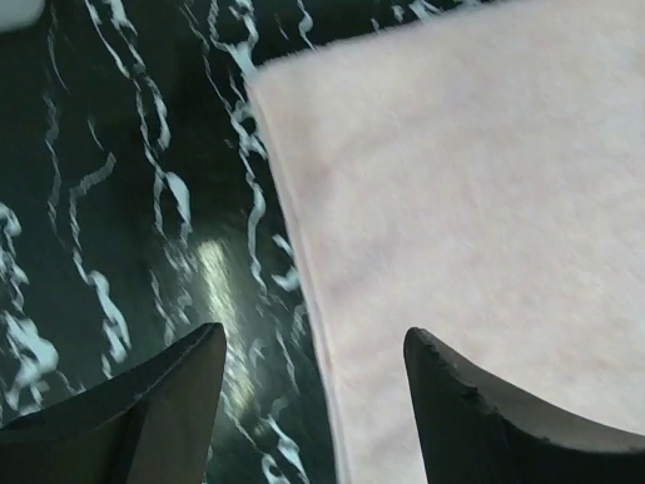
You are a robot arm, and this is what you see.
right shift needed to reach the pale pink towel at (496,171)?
yes
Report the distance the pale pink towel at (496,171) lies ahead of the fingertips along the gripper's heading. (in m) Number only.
0.134
